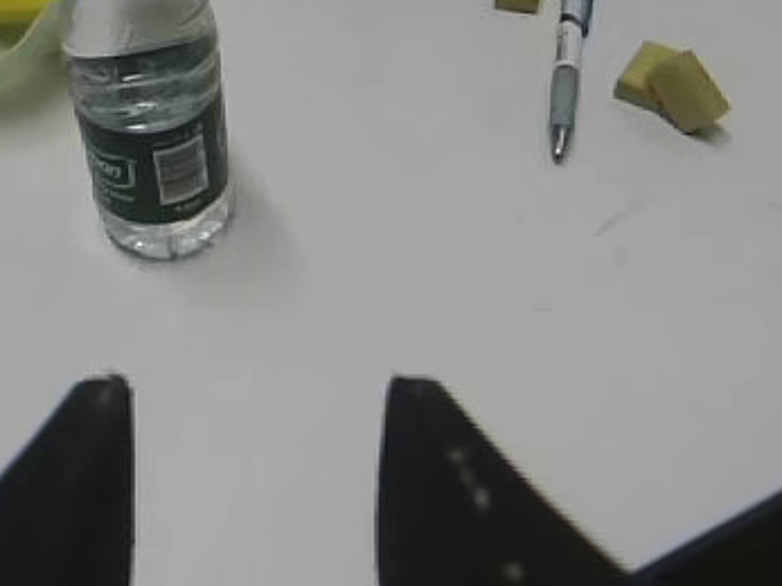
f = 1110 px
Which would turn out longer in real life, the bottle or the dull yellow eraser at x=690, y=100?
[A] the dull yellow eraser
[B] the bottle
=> B
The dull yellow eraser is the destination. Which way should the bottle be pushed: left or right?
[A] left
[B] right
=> B
